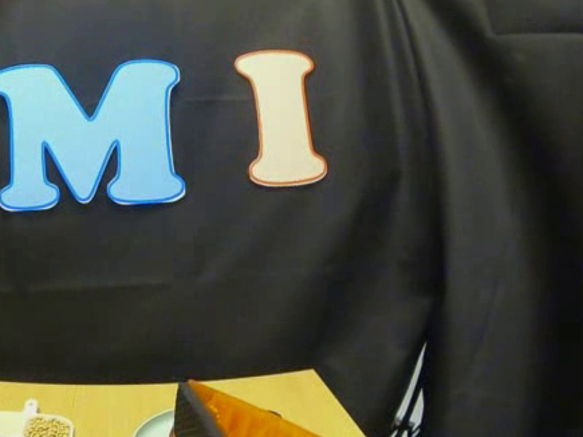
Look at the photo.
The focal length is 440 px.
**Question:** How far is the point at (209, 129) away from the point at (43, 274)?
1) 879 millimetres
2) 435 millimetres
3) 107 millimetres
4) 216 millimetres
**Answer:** 2)

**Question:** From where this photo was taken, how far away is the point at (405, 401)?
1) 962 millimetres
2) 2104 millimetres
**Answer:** 1)

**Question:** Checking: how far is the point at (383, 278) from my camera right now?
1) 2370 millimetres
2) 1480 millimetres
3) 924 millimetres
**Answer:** 3)

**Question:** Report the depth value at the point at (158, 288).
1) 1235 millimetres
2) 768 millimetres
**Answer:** 2)

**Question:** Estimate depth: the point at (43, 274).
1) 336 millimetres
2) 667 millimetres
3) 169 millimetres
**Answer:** 2)

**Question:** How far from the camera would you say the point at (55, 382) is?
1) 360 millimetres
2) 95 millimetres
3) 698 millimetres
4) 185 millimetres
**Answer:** 3)

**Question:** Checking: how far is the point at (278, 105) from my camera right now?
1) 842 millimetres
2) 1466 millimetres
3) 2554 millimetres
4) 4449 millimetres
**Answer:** 1)

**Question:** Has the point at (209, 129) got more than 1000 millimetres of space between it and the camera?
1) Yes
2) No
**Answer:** 2)

